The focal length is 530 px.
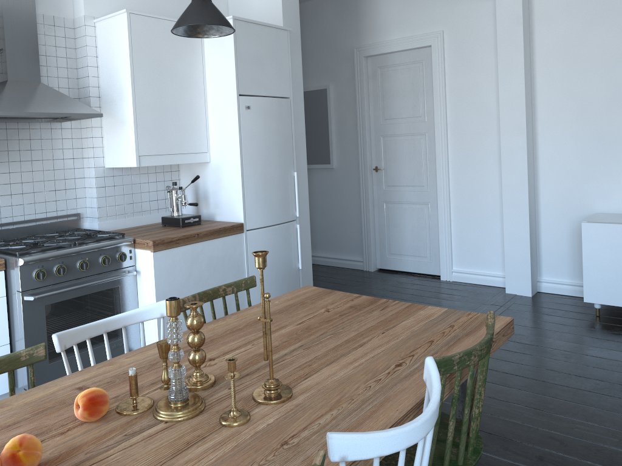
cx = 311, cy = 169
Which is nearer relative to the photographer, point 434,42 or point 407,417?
point 407,417

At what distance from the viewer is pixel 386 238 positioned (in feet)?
19.2

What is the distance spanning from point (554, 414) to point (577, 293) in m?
2.19

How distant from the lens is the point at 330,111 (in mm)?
6097

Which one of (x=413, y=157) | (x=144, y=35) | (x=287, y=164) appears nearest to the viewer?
(x=144, y=35)

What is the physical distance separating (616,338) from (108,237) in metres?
3.43

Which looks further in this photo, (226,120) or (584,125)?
(584,125)

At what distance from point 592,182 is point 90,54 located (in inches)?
161

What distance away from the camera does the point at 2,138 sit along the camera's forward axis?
3.40 metres

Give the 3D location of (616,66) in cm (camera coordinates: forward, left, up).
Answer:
(433, -248, 83)

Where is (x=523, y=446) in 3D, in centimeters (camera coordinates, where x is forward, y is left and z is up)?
(243, -96, -126)

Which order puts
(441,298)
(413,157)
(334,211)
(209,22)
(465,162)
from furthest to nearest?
(334,211)
(413,157)
(465,162)
(441,298)
(209,22)

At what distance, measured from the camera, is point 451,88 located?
521 cm

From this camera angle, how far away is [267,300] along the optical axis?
1495 mm

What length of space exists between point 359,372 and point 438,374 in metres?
0.36

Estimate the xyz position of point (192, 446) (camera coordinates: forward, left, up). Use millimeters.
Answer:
(1269, 280, -659)

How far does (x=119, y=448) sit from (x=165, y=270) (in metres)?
2.13

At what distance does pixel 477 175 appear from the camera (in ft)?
16.8

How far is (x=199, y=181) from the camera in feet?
13.7

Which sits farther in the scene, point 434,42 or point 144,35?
point 434,42

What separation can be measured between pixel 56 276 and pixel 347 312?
5.79 ft

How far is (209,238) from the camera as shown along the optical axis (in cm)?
364

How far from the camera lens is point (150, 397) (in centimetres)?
154
